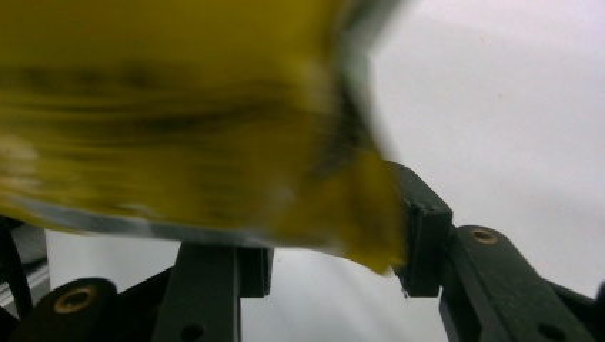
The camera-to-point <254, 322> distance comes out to 5.6 in.
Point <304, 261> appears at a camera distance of 6.1 in.
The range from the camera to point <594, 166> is 6.1 in.
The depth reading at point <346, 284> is 5.6 in.
